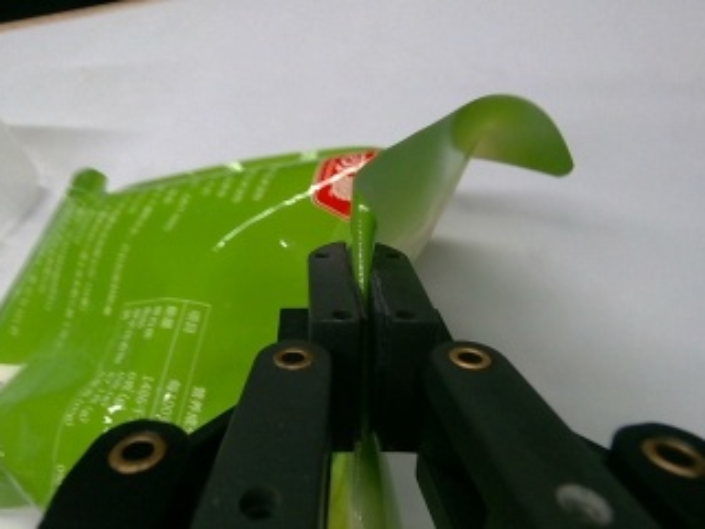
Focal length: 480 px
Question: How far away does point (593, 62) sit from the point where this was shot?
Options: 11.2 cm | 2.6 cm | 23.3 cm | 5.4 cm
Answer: 23.3 cm

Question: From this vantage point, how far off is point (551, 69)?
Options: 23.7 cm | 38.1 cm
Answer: 23.7 cm

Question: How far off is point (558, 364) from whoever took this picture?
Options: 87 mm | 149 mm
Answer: 149 mm

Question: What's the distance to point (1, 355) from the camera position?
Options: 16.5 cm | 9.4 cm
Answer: 16.5 cm

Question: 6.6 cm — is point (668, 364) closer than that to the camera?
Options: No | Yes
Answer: No

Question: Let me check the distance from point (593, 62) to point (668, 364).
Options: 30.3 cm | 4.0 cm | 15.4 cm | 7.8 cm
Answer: 15.4 cm

